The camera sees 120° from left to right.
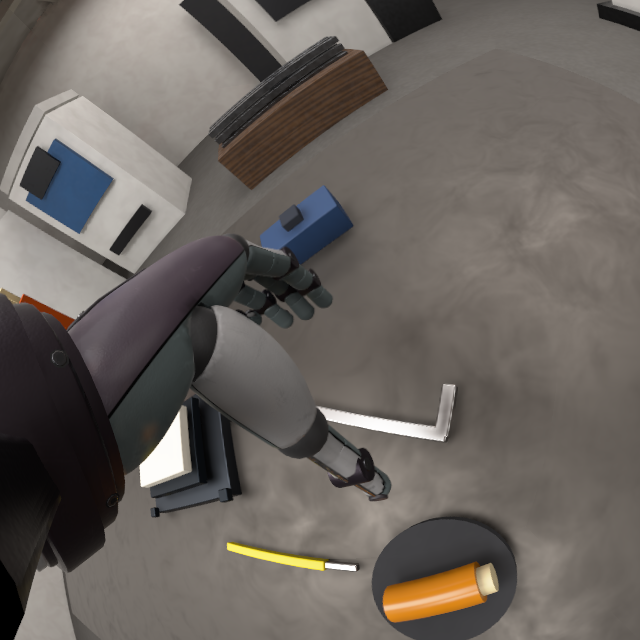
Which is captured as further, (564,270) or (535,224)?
(535,224)

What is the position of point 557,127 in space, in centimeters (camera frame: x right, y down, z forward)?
(31.0, -25.1, 25.5)

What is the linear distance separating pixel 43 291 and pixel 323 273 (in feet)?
13.773

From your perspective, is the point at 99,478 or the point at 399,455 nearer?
the point at 99,478

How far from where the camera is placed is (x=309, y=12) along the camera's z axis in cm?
223.6

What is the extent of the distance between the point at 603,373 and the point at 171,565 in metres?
0.599

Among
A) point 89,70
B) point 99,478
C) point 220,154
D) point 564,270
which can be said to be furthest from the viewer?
point 89,70

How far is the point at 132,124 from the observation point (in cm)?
477.2

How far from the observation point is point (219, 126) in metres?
2.243

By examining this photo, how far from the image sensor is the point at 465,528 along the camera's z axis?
6.80 inches

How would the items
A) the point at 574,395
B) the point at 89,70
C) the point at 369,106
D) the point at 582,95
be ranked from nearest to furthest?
1. the point at 574,395
2. the point at 582,95
3. the point at 369,106
4. the point at 89,70

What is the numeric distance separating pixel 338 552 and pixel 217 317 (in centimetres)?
26.7

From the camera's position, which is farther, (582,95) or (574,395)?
(582,95)

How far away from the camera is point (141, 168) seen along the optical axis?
3.215 m

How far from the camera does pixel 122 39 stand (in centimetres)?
322.5

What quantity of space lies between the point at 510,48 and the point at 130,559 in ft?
11.996

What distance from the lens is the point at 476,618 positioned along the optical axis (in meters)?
0.128

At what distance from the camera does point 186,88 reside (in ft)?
15.139

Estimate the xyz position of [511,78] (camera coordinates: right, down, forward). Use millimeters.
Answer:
(324, -409, 327)

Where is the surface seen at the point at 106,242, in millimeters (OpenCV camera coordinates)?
(-3038, -1103, 3506)

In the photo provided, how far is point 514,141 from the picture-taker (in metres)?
0.289

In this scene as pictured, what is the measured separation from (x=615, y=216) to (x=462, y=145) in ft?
0.732

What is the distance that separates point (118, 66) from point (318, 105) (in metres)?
5.428
